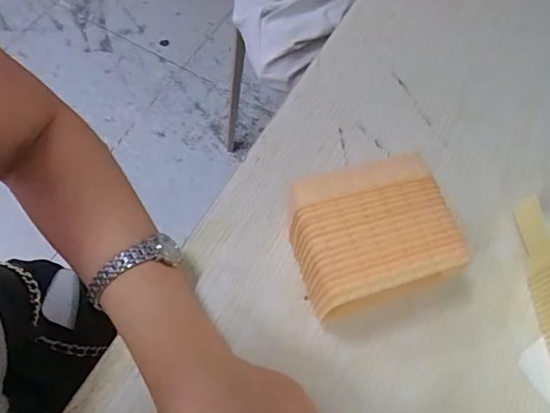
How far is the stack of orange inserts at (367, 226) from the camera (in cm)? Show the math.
Endpoints: (294, 257), (447, 204)
True size ≈ 11.2 cm
Apparent size = √((447 - 294)² + (257 - 204)²) = 162 px
Focal length ≈ 480 px
Distance = focal length × true size / apparent size = 480 × 11.2 / 162 = 33.2 cm
